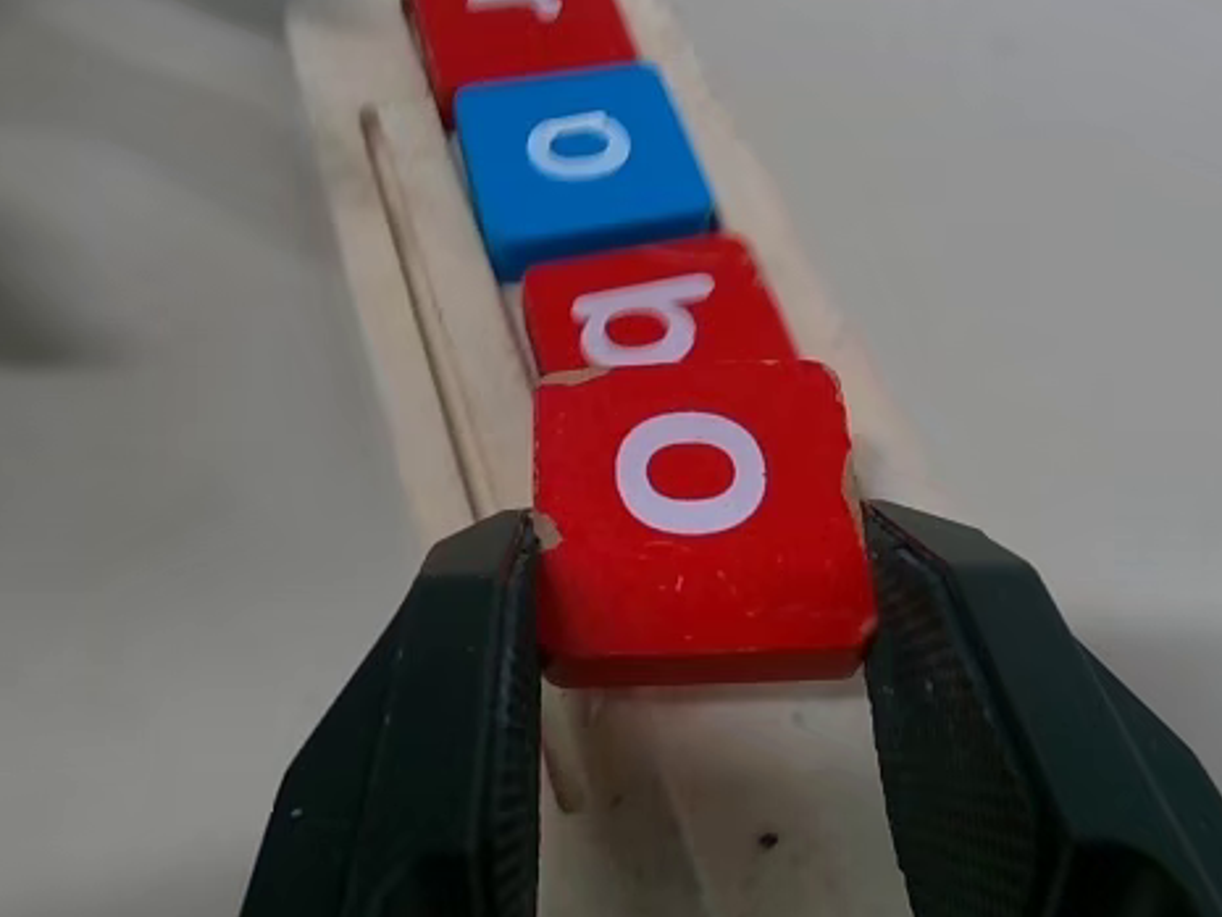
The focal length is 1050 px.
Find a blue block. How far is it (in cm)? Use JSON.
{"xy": [576, 158], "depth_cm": 12.7}
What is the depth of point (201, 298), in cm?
13.9
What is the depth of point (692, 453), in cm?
9.9
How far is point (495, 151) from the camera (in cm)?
12.7
